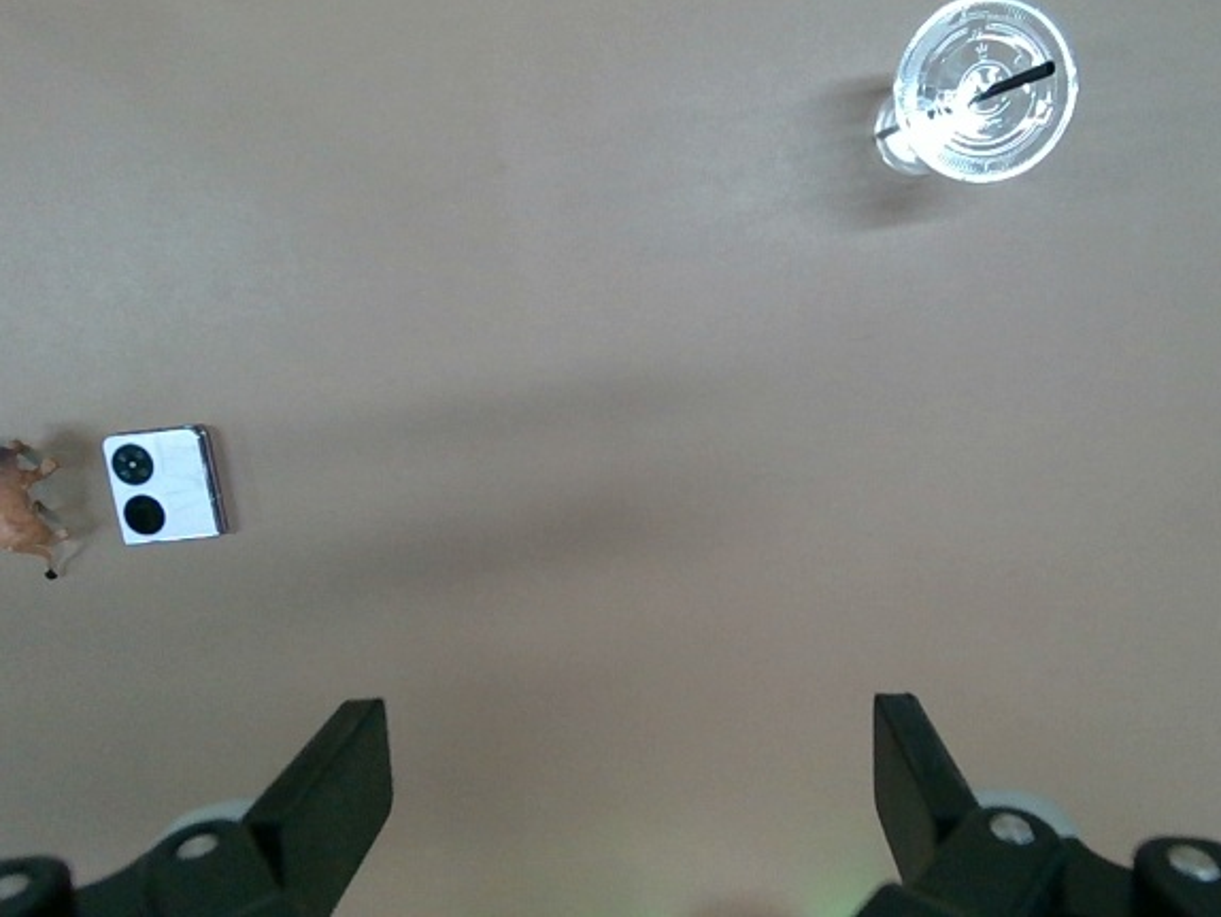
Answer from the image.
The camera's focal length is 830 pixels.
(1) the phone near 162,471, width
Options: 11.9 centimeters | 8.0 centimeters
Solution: 8.0 centimeters
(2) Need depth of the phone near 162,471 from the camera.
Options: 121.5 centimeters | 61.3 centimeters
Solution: 61.3 centimeters
